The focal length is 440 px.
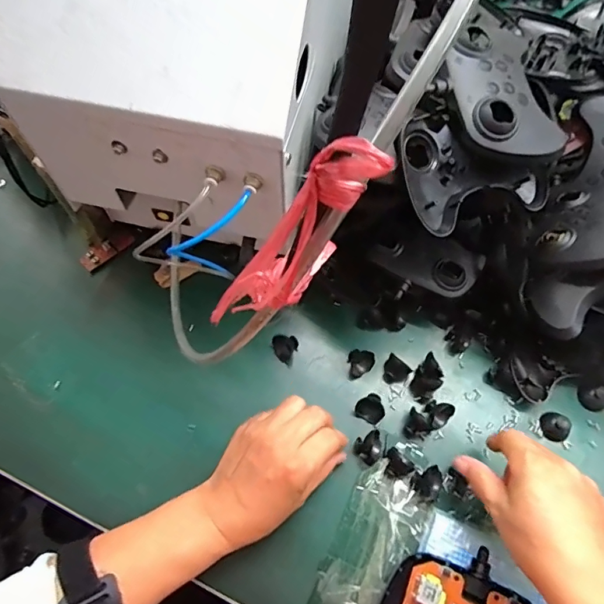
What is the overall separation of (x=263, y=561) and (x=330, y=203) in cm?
30.6

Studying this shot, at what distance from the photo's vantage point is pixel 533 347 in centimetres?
43.4

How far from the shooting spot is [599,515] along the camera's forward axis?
28.8 centimetres

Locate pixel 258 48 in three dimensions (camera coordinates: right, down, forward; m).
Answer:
(-0.029, -0.169, 0.295)

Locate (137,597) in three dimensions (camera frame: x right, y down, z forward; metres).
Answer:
(-0.112, 0.202, 0.302)

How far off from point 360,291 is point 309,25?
241 mm

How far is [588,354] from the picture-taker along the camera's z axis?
0.434 m

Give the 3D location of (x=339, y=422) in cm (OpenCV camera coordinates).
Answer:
(3.5, 11.5, 42.2)

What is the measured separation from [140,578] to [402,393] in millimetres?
262

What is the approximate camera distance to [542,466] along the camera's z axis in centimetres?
30.1

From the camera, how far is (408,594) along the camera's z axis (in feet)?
1.059

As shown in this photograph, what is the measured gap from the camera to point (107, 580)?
29.2cm

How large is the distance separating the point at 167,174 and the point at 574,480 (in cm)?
36.7

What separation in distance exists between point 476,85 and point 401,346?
0.242 m

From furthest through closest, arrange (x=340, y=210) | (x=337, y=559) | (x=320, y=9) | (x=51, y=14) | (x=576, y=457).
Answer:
(x=576, y=457) → (x=337, y=559) → (x=320, y=9) → (x=51, y=14) → (x=340, y=210)

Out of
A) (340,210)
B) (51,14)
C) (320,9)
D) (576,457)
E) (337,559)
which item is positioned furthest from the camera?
(576,457)

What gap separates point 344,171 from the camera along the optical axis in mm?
165

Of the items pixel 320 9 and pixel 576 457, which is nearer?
pixel 320 9

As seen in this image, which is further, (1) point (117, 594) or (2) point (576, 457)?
(2) point (576, 457)

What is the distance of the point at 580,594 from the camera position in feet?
0.830

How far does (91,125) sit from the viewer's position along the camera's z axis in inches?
12.64

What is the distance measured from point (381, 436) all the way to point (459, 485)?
0.251ft

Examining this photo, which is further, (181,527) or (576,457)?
(576,457)
